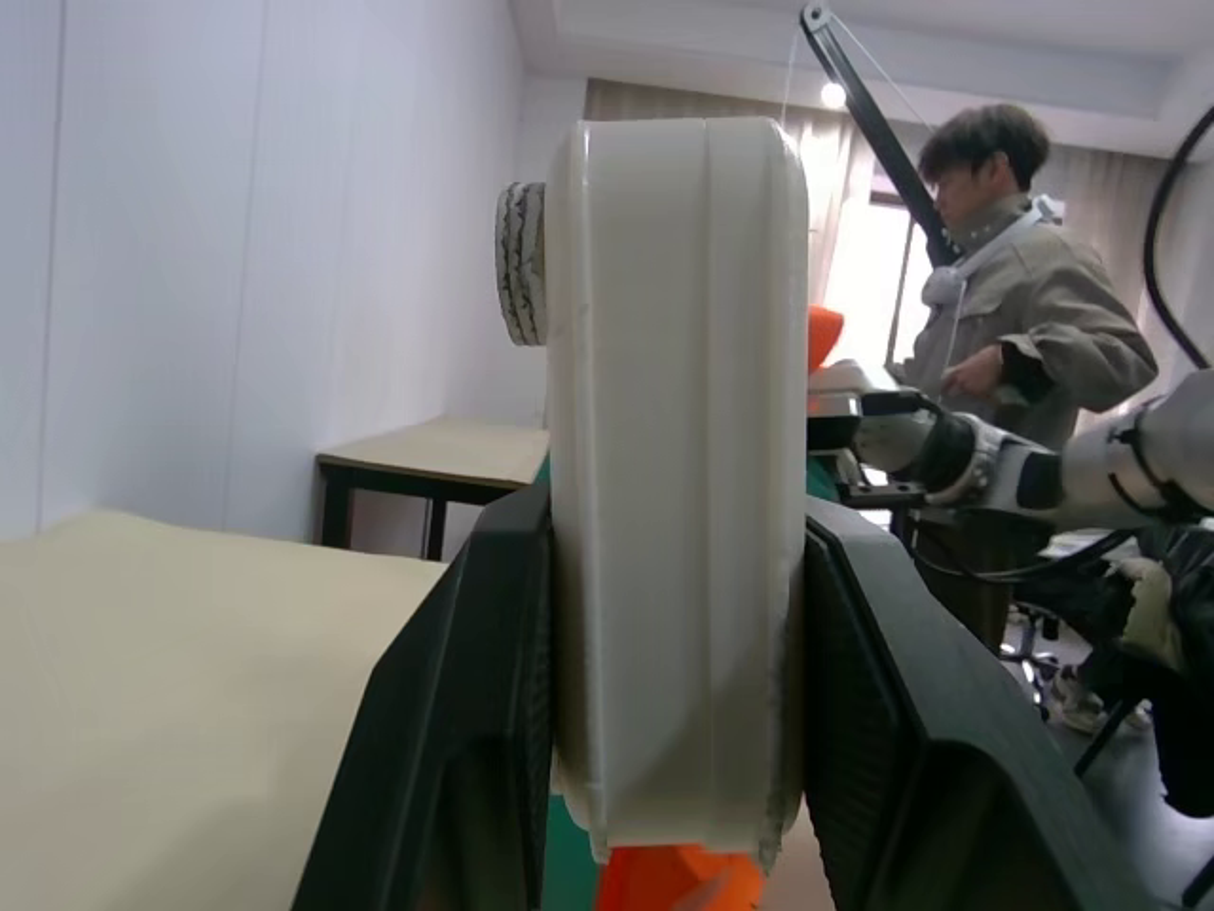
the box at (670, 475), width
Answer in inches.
1 inch
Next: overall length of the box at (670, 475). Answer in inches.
3 inches
